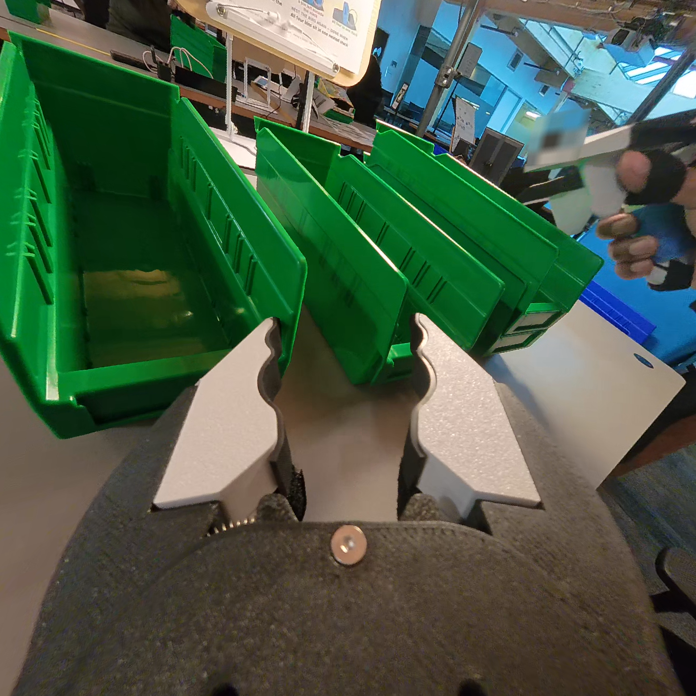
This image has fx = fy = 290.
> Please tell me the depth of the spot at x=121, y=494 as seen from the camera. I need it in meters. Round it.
0.06
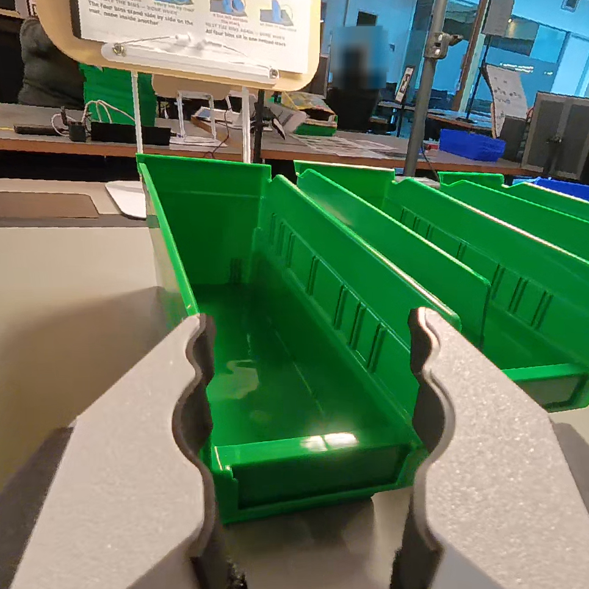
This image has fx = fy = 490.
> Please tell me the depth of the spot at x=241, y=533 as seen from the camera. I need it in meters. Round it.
0.20
